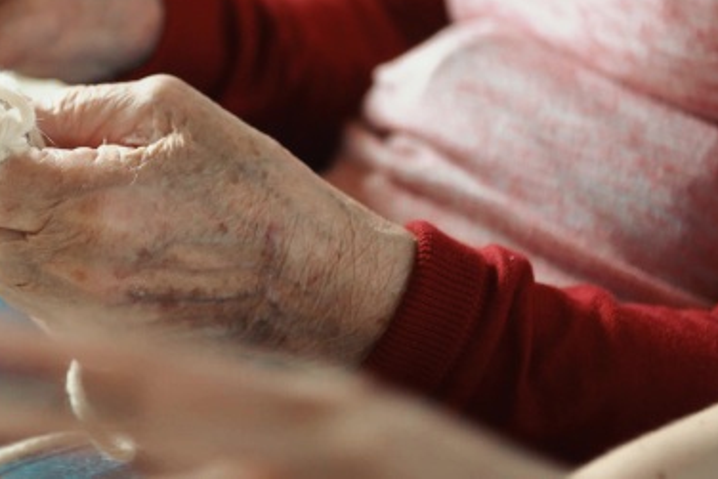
What's the depth of the ribbed sweater cuff at (432, 313) in this frame (centimeters)? Number only.

56.0

